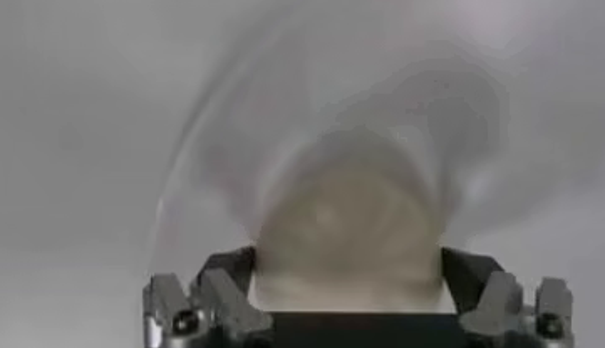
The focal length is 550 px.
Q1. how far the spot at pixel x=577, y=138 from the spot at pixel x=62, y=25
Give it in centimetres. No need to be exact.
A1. 24 centimetres

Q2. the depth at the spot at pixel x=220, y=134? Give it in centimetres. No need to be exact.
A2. 23 centimetres

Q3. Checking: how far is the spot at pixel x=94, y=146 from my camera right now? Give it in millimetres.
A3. 255 millimetres

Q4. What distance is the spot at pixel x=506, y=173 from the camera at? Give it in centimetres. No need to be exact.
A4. 24 centimetres

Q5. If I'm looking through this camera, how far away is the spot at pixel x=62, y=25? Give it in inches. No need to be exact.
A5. 10 inches

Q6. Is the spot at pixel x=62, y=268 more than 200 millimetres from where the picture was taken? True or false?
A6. true

